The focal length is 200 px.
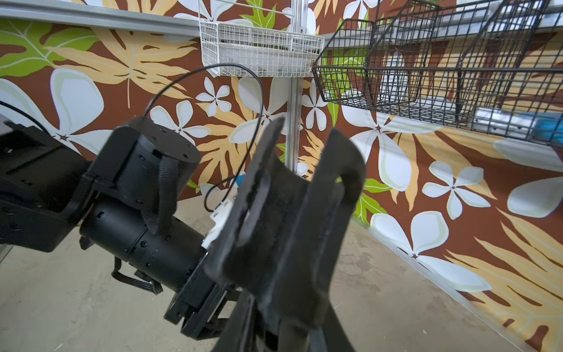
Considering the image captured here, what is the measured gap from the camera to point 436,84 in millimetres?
338

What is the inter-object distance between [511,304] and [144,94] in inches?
31.82

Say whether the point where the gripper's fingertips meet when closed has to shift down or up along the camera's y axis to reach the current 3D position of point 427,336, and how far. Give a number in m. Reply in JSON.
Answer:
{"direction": "down", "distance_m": 0.170}

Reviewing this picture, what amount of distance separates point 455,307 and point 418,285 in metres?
0.053

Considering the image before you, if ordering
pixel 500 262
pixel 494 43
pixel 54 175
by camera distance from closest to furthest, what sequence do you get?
pixel 54 175
pixel 494 43
pixel 500 262

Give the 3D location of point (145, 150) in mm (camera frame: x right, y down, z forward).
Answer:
(-114, -20, 166)

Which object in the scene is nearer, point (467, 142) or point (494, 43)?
point (494, 43)

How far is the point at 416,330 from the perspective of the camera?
29.7cm

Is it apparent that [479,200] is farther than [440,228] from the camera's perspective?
No

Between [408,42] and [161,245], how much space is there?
470mm

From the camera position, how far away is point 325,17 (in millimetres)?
518

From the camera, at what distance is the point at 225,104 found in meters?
0.587

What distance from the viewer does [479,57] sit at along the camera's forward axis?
0.942 feet

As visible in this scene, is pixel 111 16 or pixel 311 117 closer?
pixel 111 16

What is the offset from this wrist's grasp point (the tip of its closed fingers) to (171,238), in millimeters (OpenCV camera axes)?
(-109, 8, 103)

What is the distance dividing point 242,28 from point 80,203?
1.670ft

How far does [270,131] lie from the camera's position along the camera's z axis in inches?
2.52

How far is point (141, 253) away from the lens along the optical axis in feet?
0.606

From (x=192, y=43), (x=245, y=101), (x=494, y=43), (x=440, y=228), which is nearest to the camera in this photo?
(x=494, y=43)

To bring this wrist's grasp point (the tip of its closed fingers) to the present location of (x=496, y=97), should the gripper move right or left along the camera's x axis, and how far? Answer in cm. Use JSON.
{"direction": "right", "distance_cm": 29.5}

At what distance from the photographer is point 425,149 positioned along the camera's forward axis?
37.8cm

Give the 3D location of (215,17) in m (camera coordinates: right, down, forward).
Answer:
(-0.162, -0.368, 0.493)

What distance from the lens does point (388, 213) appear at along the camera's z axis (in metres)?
0.474

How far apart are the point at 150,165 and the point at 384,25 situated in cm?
44.8

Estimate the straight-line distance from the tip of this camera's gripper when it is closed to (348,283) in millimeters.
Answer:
321

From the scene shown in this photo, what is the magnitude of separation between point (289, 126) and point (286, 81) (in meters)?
0.141

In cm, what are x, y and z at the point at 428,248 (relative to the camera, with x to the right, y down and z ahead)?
(30.6, 13.9, 40.8)
